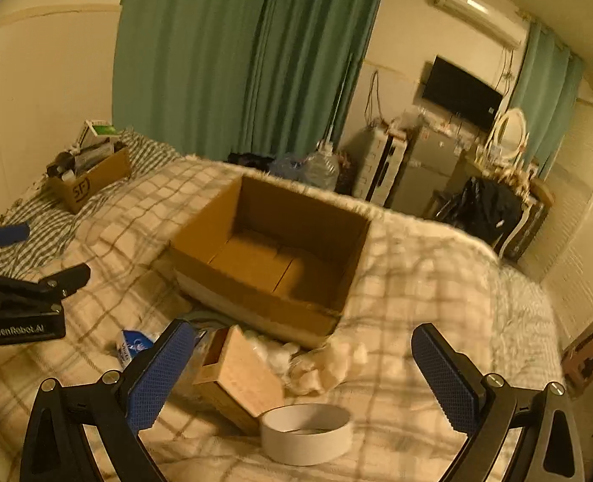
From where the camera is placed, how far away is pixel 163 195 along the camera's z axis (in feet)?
1.561

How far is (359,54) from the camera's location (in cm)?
174.8

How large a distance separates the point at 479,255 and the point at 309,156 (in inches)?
56.43

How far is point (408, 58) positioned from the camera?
166.2cm

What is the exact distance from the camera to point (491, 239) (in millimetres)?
1172

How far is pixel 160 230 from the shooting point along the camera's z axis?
40.1cm

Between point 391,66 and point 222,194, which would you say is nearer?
point 222,194

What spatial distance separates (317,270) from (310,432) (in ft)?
0.871

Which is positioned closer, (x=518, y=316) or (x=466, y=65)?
(x=518, y=316)

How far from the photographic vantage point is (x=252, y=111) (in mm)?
2154

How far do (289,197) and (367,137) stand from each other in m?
1.906

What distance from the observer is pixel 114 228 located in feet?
1.179

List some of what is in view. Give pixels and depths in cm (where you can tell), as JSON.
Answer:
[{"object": "white tape ring", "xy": [306, 433]}, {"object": "small wooden box", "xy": [241, 380], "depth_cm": 20.4}, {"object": "open cardboard box", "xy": [275, 259], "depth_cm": 43.6}]

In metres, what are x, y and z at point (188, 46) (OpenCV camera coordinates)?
(-0.578, -1.025, 1.010)

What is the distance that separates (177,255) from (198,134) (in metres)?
1.551

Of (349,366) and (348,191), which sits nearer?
(349,366)

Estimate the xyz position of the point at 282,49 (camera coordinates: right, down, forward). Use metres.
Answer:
(-0.138, -1.659, 1.821)

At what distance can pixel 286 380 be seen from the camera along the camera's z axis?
281 millimetres
